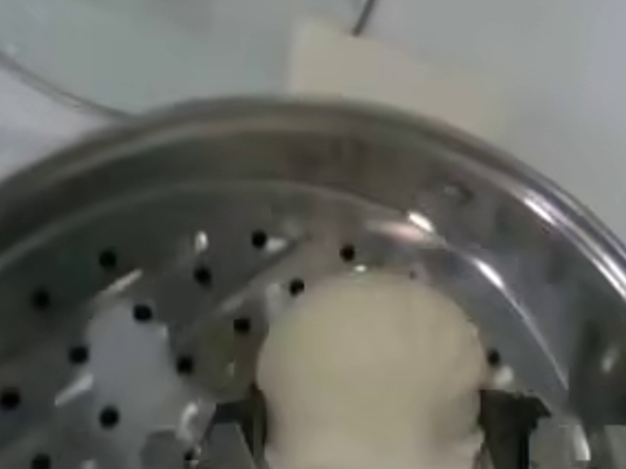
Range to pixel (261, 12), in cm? Roughly 44.6 centimetres.
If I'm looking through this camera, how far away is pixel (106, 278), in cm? It's roughly 25.1 centimetres from the lens.
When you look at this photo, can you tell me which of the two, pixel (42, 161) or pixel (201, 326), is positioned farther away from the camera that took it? Pixel (201, 326) is deeper.
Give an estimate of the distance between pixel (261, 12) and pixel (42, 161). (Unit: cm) It's about 25.5 centimetres.
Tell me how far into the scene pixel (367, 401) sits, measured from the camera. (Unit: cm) I'd say 22.5 centimetres.
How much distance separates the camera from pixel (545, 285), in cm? Roughly 25.8 centimetres.
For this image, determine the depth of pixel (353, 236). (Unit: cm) Its depth is about 27.5 centimetres.
